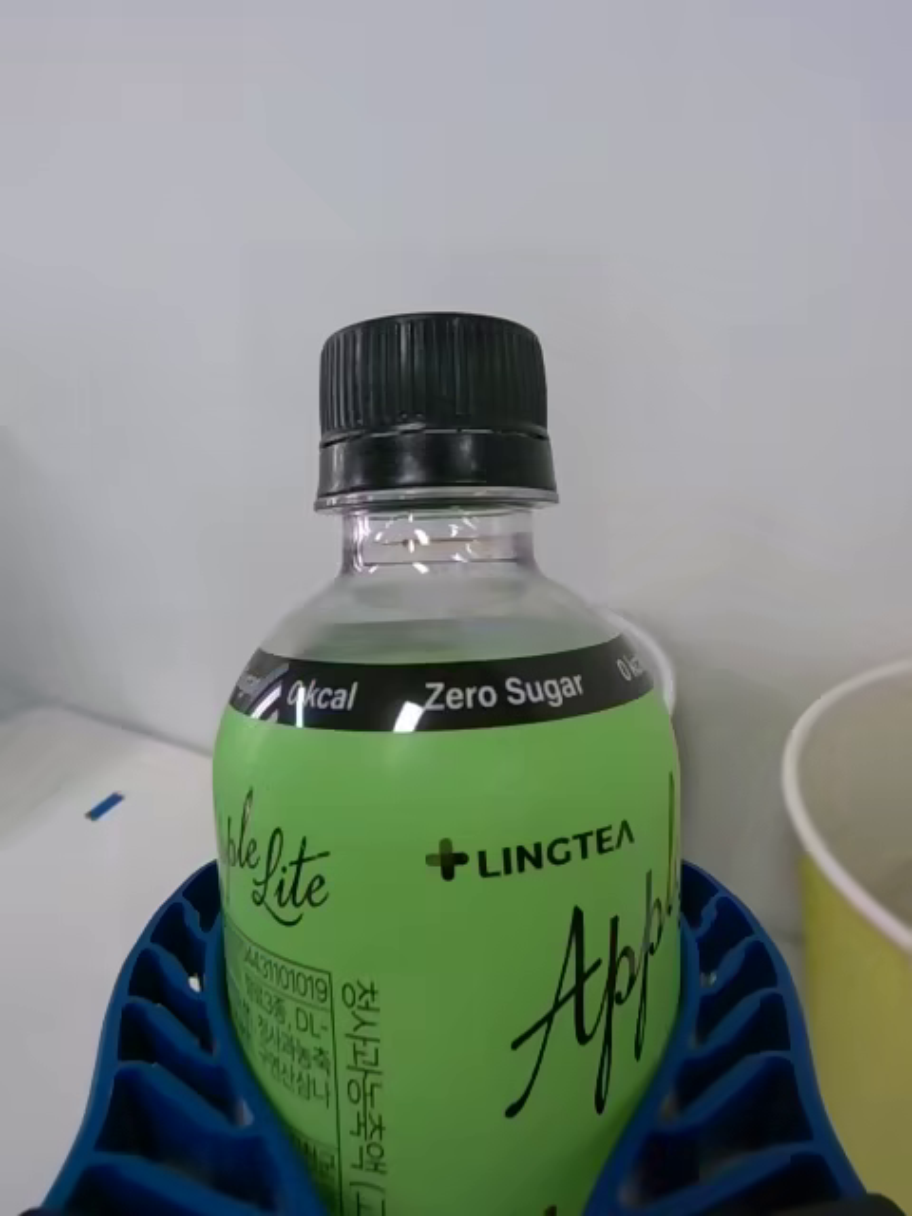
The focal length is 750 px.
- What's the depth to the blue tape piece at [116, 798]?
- Approx. 72.2 centimeters
